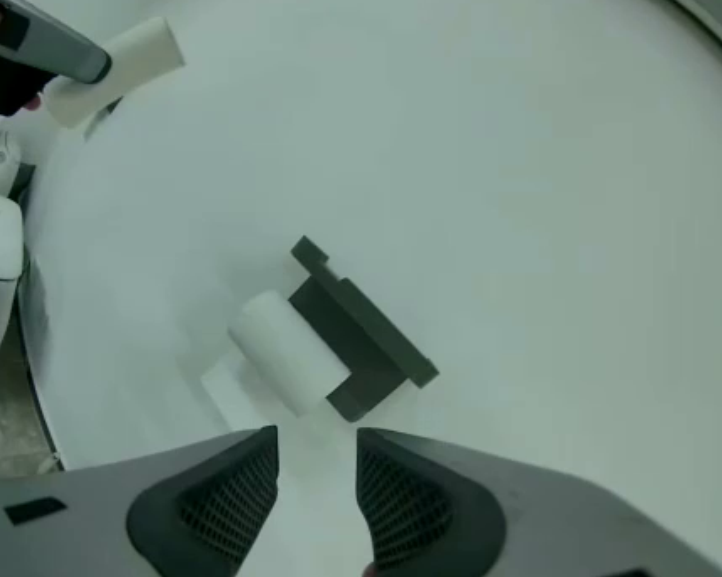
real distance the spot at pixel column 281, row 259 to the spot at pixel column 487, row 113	362 millimeters
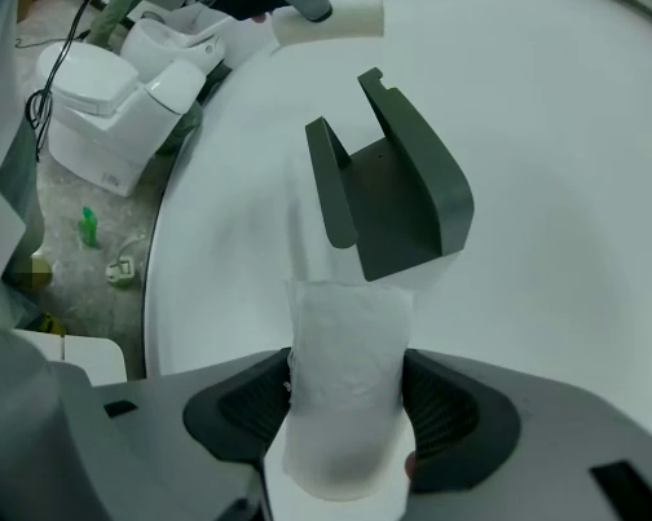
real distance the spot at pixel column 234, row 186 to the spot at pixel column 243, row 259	192 millimeters
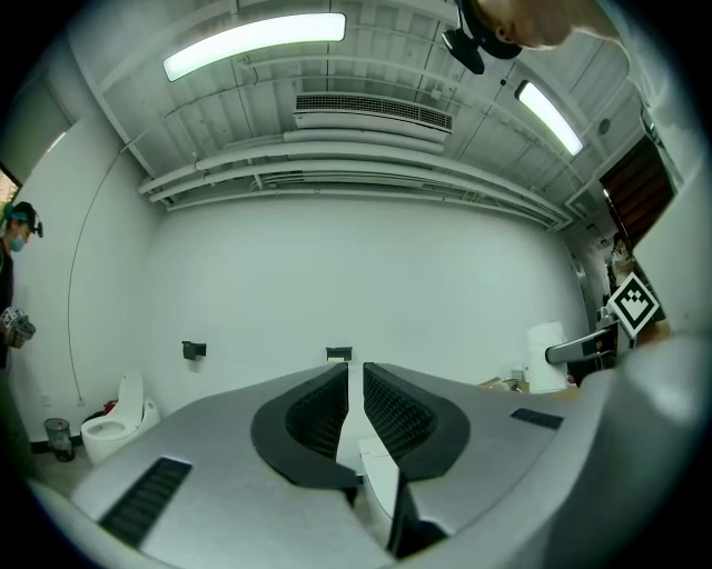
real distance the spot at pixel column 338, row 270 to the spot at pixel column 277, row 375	931 millimeters
